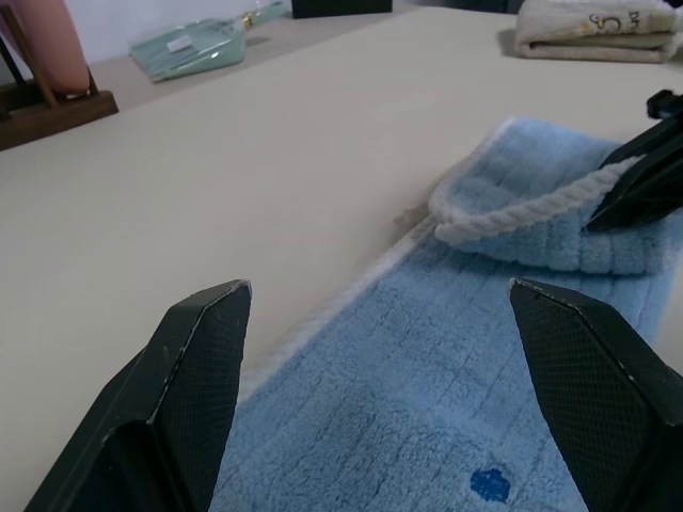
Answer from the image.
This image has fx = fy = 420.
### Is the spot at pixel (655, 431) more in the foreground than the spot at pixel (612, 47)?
yes

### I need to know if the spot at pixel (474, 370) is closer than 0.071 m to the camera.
no

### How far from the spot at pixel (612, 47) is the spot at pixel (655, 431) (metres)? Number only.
0.54

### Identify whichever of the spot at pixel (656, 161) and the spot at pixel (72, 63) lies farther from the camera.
spot at pixel (72, 63)

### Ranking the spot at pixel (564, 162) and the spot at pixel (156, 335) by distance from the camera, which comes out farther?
spot at pixel (564, 162)

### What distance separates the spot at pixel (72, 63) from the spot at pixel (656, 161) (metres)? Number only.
0.43

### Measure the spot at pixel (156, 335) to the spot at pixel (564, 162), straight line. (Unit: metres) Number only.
0.22

